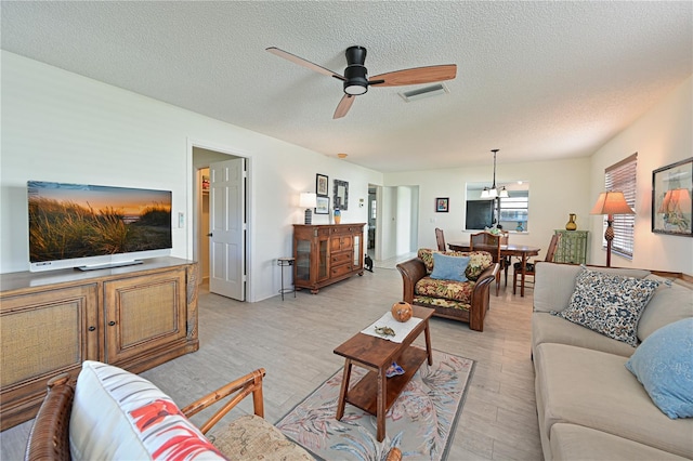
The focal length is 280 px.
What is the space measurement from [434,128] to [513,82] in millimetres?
1313

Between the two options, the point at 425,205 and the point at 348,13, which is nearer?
the point at 348,13

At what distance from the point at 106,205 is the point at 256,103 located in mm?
1642

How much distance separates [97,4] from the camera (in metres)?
1.61

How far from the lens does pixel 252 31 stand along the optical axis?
1.82 m

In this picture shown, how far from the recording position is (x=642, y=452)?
1022mm

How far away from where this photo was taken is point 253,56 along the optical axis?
2105 mm

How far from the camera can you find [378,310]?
151 inches

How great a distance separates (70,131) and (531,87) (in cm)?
397

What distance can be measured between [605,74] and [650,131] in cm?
136

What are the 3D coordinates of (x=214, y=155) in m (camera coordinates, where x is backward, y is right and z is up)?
(-4.62, -2.14, 1.23)

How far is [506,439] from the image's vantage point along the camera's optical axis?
1.64m

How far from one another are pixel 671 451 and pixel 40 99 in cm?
423

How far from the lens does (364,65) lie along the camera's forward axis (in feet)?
7.07

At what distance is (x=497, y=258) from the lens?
4711 mm

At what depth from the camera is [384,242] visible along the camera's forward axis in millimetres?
7984

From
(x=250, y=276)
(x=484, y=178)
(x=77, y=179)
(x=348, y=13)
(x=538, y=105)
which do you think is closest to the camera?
(x=348, y=13)

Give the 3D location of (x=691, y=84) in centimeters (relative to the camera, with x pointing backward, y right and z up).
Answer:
(-231, 281, 118)

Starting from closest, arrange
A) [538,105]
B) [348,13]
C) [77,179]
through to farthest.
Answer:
[348,13], [77,179], [538,105]

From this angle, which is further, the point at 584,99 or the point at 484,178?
the point at 484,178

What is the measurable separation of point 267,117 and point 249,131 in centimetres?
68

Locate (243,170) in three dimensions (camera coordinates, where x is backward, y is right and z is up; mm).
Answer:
(-4004, -1459, 848)

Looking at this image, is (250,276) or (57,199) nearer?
(57,199)
